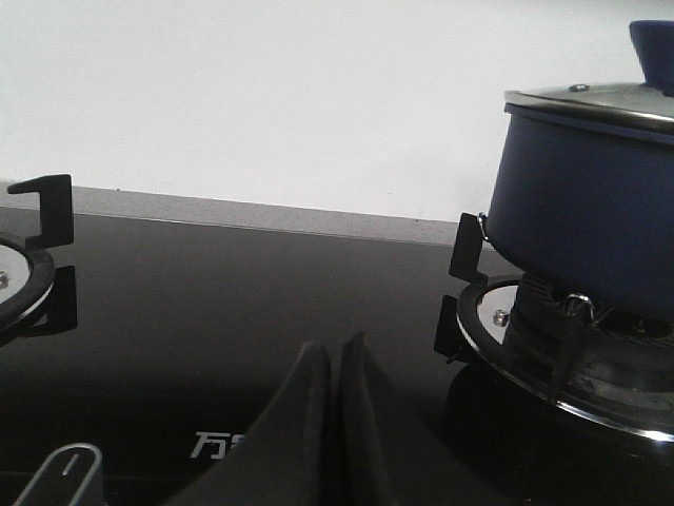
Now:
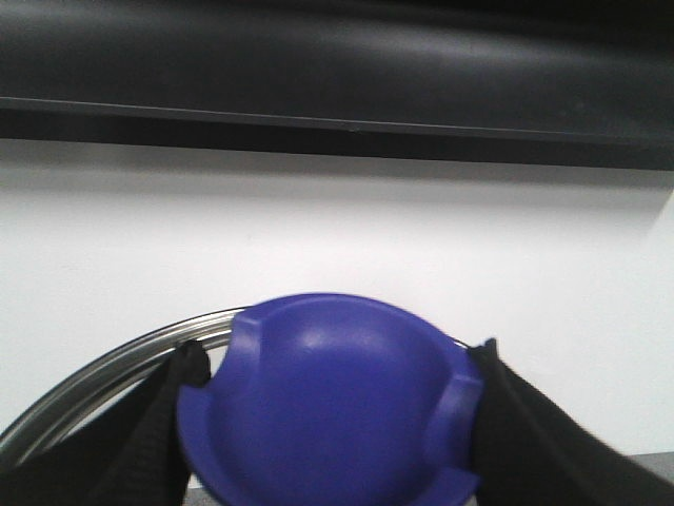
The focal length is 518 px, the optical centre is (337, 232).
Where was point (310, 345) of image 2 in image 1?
out of view
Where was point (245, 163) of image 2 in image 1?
out of view
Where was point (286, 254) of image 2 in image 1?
out of view
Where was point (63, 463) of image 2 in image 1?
on the gripper
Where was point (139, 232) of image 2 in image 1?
out of view
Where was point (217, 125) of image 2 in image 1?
out of view
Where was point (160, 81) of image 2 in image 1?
out of view
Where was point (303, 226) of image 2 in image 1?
out of view
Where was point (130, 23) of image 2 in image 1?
out of view
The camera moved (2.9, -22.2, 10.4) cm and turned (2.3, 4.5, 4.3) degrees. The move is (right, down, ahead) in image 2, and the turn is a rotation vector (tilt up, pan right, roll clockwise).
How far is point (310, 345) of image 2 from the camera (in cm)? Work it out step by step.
In image 1: out of view, so can't triangulate
Depth by eye ≈ 11.8 cm
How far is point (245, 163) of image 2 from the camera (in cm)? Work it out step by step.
In image 1: out of view, so can't triangulate
Depth by eye ≈ 37.7 cm
